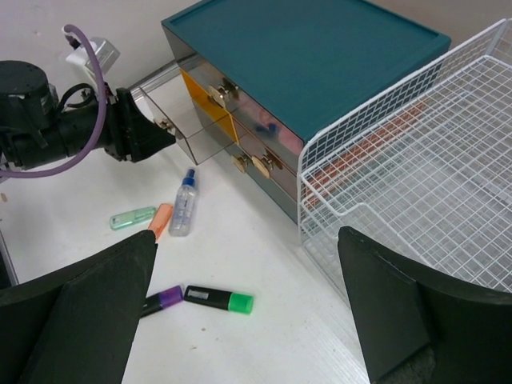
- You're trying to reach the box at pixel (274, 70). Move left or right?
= right
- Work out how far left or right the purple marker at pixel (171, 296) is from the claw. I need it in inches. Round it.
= left 5
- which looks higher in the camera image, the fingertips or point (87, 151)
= point (87, 151)
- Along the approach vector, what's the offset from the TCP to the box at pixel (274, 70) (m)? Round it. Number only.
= 0.28
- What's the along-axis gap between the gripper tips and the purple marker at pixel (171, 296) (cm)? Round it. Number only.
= 11
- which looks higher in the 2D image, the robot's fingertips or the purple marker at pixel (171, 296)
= the robot's fingertips
